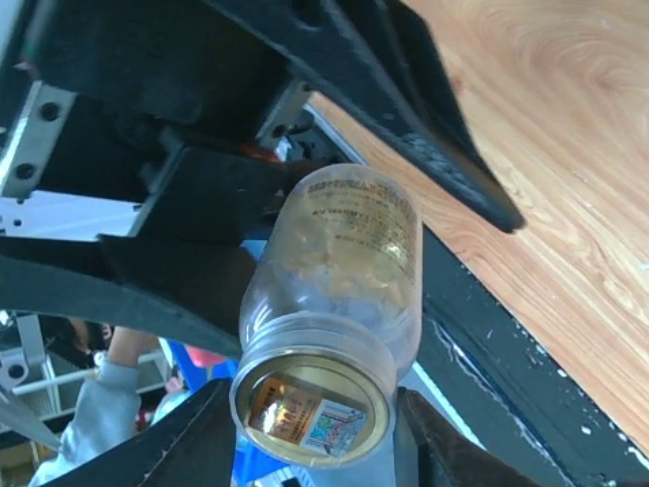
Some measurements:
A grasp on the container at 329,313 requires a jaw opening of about 2 in.
